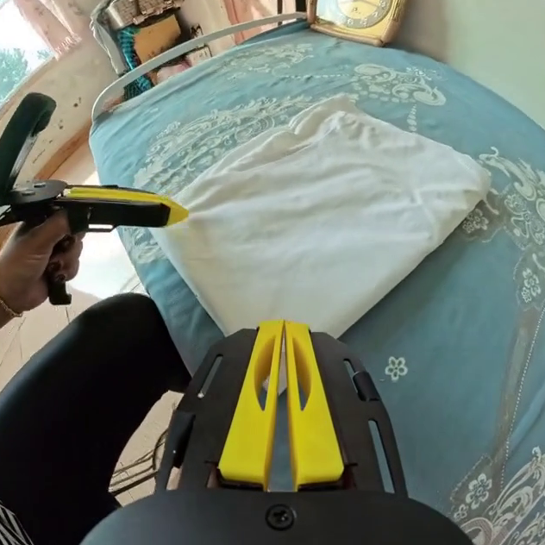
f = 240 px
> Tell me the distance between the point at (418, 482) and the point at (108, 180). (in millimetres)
834 mm.
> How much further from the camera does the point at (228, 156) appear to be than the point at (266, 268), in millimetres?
92 mm.
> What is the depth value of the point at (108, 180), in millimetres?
528 mm.
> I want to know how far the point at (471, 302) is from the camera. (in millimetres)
252 mm.
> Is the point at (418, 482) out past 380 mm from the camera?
No.
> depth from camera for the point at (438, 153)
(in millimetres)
347 mm.
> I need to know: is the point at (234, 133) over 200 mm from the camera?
Yes.
